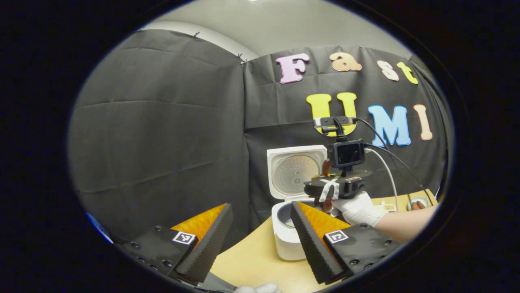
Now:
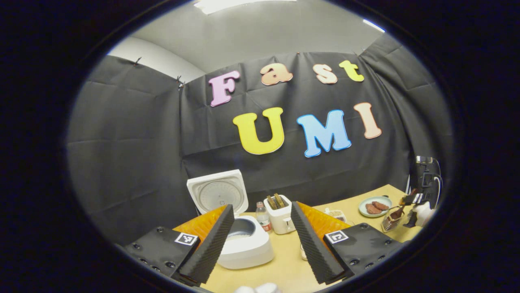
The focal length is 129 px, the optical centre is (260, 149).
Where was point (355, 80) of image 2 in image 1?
[412, 82]
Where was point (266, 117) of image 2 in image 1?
[340, 101]
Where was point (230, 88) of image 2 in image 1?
[301, 69]
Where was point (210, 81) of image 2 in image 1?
[278, 60]
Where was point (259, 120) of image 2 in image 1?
[333, 102]
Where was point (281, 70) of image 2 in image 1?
[349, 59]
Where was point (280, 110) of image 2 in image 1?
[354, 95]
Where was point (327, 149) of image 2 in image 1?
[391, 143]
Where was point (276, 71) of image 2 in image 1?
[345, 59]
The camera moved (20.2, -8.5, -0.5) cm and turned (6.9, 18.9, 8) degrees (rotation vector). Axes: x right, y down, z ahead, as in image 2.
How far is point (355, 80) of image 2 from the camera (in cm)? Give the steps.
In image 1: (412, 82)
Lens distortion: too large to triangulate
Depth by eye ≈ 76.5 cm
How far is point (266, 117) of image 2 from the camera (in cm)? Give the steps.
In image 1: (340, 101)
Lens distortion: too large to triangulate
Depth by eye ≈ 94.0 cm
